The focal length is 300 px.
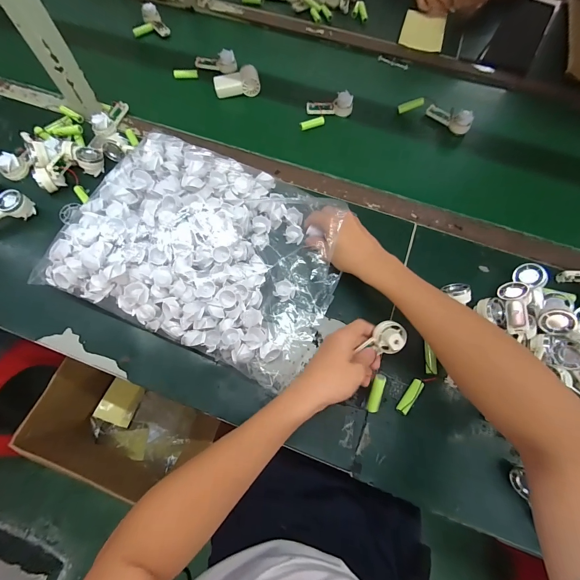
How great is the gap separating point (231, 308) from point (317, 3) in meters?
0.796

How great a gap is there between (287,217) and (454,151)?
1.388 ft

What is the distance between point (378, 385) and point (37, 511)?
3.892 ft

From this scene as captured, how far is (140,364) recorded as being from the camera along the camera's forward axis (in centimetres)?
41.5

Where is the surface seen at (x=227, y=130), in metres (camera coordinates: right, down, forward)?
(-0.149, -0.381, 0.705)

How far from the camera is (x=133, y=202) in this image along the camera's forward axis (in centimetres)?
42.1

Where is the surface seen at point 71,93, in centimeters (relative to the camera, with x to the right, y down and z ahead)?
(-38.7, -34.9, 52.6)

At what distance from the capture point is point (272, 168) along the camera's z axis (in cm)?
54.4

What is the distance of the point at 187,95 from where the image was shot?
0.685m

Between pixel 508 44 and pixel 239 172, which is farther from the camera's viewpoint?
pixel 508 44

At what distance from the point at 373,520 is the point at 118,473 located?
33.98 inches

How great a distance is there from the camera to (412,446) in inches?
15.96

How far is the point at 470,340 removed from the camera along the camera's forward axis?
0.970 feet

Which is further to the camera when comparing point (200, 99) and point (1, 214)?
point (200, 99)

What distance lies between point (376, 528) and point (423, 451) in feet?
0.454

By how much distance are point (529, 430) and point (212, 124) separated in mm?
781

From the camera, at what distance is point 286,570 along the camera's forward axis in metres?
0.354

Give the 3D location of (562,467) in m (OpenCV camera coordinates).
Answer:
(0.212, 0.138, 0.230)

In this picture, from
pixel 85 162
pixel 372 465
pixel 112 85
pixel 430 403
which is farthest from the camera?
pixel 112 85

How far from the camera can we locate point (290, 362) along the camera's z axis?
1.376 feet

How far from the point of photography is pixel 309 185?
53.5 cm

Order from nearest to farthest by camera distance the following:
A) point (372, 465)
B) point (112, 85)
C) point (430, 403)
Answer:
point (372, 465)
point (430, 403)
point (112, 85)

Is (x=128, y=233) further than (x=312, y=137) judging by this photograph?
No
